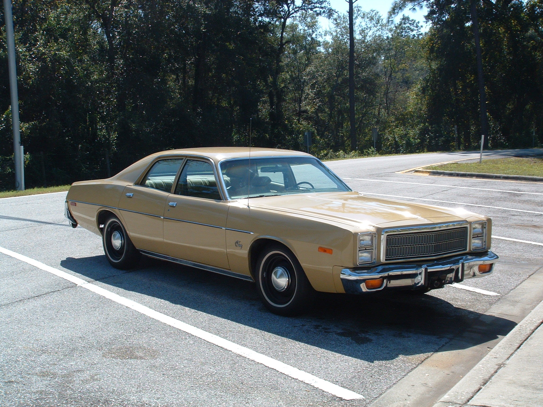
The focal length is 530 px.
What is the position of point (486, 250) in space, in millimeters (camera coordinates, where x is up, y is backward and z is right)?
(-448, -5031, 2050)

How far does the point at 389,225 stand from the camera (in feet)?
14.5

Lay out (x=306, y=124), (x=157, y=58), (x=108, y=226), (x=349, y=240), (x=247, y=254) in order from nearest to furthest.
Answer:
1. (x=349, y=240)
2. (x=247, y=254)
3. (x=108, y=226)
4. (x=157, y=58)
5. (x=306, y=124)

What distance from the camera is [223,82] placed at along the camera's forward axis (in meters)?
38.4

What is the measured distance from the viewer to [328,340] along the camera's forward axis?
4344mm

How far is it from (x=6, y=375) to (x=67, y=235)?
536 cm

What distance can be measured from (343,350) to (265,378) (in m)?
0.77

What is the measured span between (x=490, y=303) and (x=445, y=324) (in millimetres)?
883

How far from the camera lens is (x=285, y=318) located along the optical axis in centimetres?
488

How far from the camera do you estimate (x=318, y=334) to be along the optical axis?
4.48 m

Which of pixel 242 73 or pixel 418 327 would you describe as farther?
pixel 242 73

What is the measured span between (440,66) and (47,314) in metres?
46.1

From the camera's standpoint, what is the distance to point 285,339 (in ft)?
14.3

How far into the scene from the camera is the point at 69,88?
2817 cm

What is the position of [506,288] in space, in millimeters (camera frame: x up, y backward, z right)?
(-948, -5871, 2614)

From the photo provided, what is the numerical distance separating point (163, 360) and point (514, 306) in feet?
11.4

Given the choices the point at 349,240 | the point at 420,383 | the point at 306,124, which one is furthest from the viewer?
the point at 306,124

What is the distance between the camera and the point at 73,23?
29.6 meters

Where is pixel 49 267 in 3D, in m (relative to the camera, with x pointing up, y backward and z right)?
(-0.83, -6.79, -2.85)

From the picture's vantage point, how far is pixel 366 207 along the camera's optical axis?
5.09m

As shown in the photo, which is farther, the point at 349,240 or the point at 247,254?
the point at 247,254

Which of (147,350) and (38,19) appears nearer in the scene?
(147,350)

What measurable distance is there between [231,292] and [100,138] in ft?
89.1
